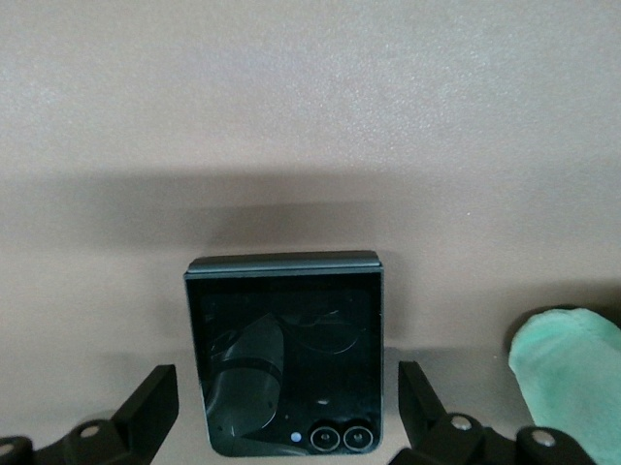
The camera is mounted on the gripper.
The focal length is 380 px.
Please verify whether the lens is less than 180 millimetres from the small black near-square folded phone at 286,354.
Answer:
yes
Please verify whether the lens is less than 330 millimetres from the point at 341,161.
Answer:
yes
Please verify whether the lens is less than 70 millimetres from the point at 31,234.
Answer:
no
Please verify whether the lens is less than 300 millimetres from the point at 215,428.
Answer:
yes
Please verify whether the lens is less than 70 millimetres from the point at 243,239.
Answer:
no
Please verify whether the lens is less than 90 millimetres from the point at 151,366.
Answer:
no
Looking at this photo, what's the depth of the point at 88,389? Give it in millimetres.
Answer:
158 millimetres
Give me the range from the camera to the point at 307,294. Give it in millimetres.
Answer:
129 millimetres
